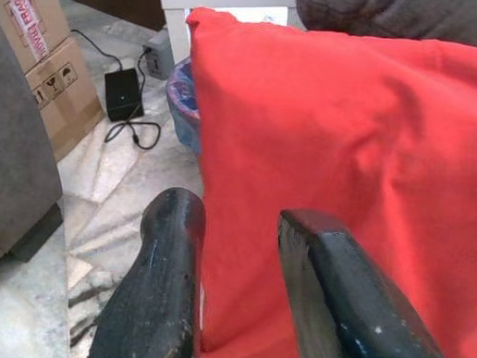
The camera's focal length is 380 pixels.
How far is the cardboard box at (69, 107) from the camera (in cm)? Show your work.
True size ≈ 22.3 cm
Opposite edges: (50, 54), (81, 138)
Apparent size = √((81 − 50)² + (138 − 54)²) = 90 px
Depth = focal length × true size / apparent size = 380 × 22.3 / 90 = 94.2 cm
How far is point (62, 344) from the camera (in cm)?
66.4
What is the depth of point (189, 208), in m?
0.09
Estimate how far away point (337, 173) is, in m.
0.29
